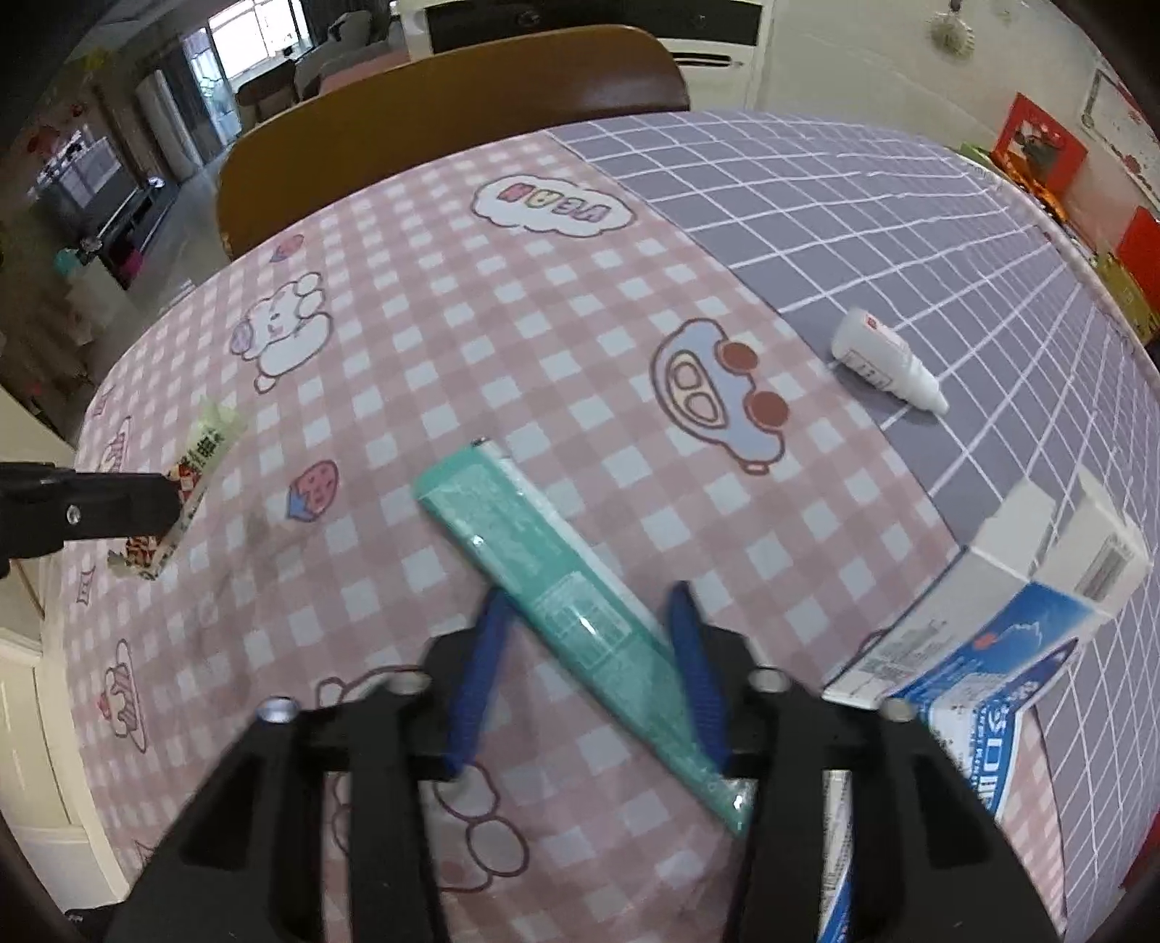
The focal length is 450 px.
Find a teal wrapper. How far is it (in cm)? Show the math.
Position in the image: (580, 617)
Opposite edges: (565, 668), (639, 600)
Span in pixels = sqrt((639 - 565)^2 + (668 - 600)^2) = 100 px
True span ≈ 2.9 cm
Depth = focal length * true span / span in pixels = 450 * 2.9 / 100 = 13.1 cm
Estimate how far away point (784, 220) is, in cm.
20.6
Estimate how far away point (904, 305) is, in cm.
18.0
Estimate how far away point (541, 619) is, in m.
0.120
